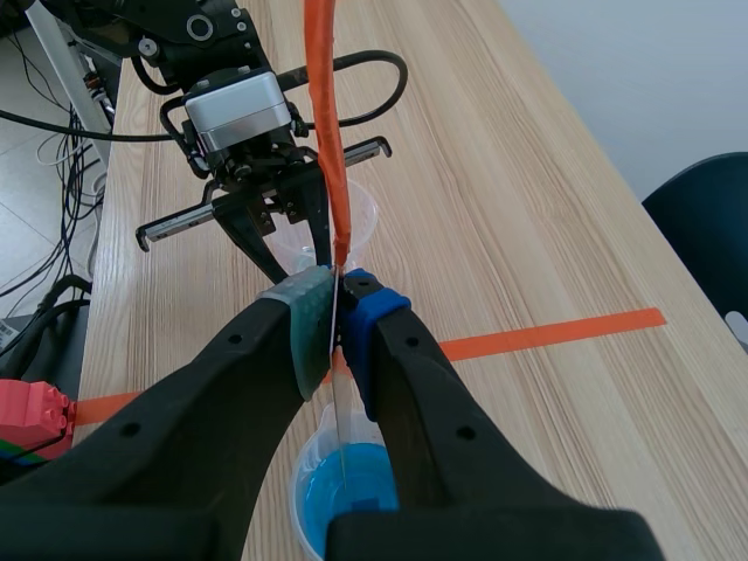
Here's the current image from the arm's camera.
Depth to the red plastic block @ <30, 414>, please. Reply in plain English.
Measured from the camera, the red plastic block @ <30, 414> is 31.9 centimeters away.

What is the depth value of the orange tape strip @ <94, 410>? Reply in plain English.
Measured from the camera, the orange tape strip @ <94, 410> is 35.5 centimeters away.

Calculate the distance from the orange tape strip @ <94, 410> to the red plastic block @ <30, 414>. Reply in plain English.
The orange tape strip @ <94, 410> and the red plastic block @ <30, 414> are 4.3 centimeters apart.

